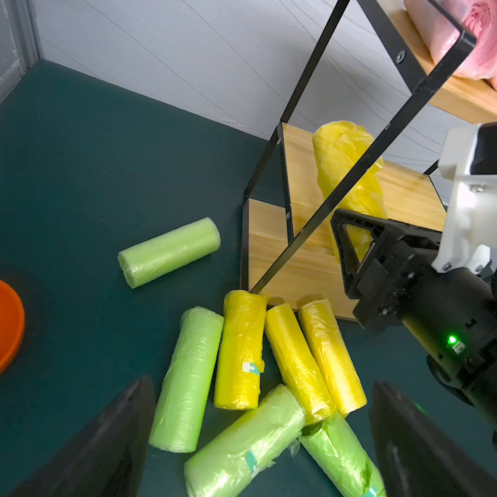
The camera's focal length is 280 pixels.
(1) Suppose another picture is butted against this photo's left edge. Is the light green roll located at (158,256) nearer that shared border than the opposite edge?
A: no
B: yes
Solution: B
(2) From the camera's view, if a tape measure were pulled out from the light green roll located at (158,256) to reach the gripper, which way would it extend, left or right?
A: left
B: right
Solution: B
